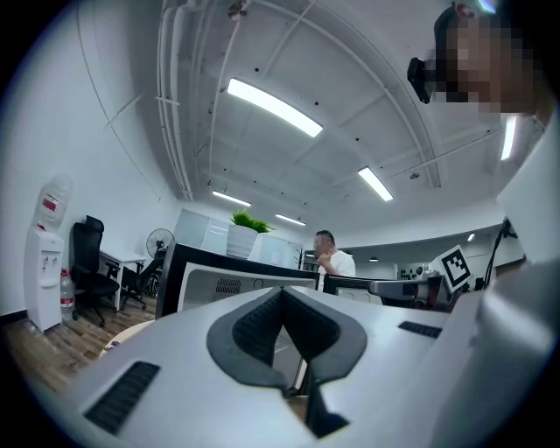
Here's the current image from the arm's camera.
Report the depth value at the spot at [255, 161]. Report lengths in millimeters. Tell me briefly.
The camera is separated from the spot at [255, 161] by 3635 millimeters.
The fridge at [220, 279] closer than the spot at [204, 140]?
yes
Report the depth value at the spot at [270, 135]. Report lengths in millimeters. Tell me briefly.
The z-distance from the camera to the spot at [270, 135] is 2716 millimeters.
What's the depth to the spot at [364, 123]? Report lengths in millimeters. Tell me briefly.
The spot at [364, 123] appears at a camera distance of 1931 millimeters.
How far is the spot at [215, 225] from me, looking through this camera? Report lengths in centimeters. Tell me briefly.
The spot at [215, 225] lies at roughly 495.0 centimeters from the camera.
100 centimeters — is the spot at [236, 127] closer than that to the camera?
no
